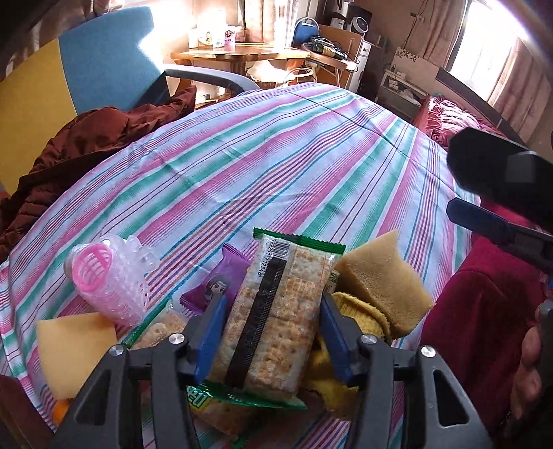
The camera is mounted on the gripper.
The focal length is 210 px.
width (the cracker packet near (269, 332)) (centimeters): 4.6
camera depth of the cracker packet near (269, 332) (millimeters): 100
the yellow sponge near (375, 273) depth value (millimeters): 128
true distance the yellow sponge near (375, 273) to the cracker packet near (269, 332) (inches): 3.1
